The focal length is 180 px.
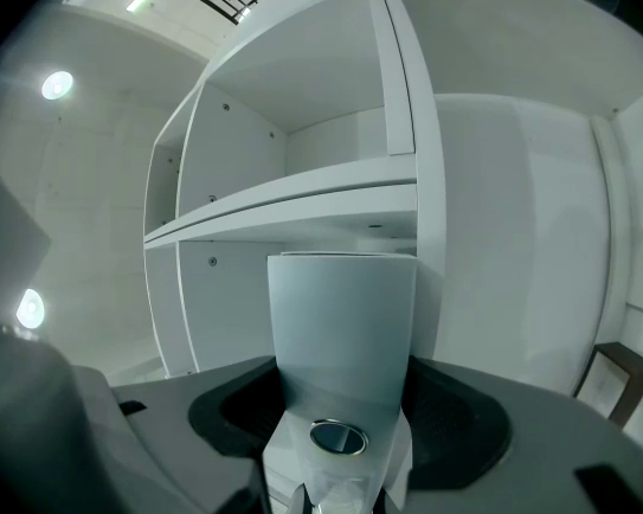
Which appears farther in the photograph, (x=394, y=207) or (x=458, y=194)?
(x=458, y=194)

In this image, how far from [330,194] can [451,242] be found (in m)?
0.26

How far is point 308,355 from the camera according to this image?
0.07m

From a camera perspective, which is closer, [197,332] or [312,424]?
[312,424]

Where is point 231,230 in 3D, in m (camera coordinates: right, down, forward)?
(-0.085, -0.026, 0.163)

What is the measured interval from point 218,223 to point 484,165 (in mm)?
399

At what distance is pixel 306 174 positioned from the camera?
114 millimetres

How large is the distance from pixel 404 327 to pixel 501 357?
36.1 cm

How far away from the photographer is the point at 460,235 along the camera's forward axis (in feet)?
0.82

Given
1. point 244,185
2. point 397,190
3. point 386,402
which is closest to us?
point 386,402

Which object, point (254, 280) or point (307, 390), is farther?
point (254, 280)

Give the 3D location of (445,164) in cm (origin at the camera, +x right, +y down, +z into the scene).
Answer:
(21.2, -16.9, 25.3)

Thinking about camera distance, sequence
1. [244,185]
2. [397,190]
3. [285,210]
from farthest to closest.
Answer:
[244,185] → [285,210] → [397,190]

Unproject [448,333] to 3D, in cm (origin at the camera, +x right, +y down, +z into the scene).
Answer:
(22.9, 13.8, 25.9)

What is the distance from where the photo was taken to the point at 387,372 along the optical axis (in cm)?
6.1

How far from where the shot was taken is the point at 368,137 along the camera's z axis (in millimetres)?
311

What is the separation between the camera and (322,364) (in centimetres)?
6.8

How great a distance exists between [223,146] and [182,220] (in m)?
0.15

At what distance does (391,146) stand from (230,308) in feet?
1.09

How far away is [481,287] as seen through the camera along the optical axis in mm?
231

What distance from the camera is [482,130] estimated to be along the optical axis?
0.21 metres

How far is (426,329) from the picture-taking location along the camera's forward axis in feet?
0.25
